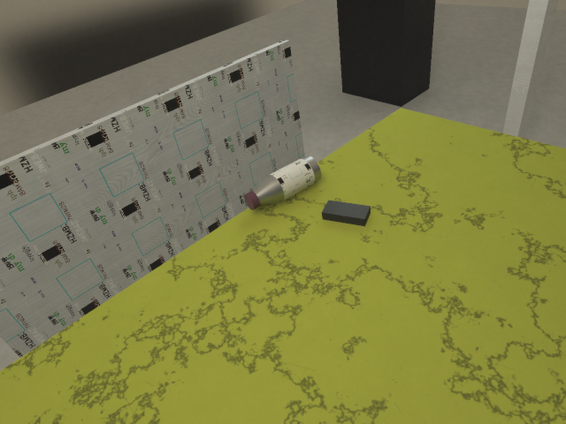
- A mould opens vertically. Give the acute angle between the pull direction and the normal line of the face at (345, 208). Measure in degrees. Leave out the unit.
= 0
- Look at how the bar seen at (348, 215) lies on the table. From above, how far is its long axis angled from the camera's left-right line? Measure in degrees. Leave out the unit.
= 24
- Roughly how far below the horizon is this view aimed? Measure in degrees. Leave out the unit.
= 38
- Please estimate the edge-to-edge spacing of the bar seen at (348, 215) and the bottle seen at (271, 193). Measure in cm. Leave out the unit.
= 5.8
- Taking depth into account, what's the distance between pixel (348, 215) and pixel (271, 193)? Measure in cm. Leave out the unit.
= 13.3
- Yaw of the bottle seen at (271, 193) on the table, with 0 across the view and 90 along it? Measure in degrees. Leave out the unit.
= 36
